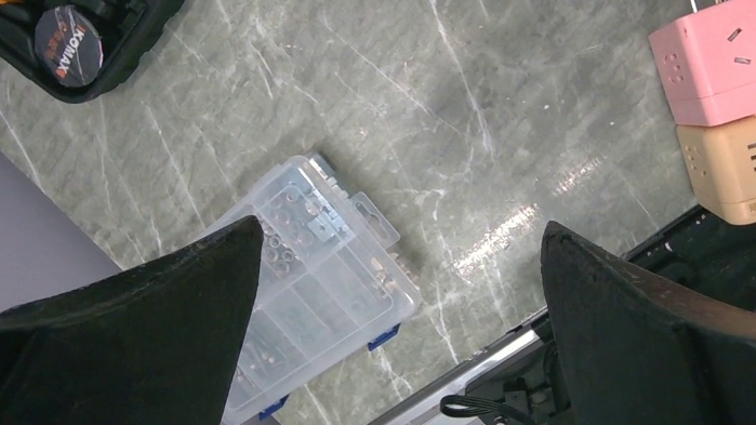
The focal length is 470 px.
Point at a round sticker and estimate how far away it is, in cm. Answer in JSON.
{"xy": [68, 49], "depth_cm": 31.9}
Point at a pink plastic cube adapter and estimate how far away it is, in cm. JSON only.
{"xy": [744, 63], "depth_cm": 23.1}
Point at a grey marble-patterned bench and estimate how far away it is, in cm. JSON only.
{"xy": [428, 95], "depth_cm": 32.2}
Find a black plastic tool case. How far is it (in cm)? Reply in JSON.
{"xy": [127, 20], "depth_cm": 33.1}
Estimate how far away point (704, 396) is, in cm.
6.2
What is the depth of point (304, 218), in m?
0.316
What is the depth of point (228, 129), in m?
0.350
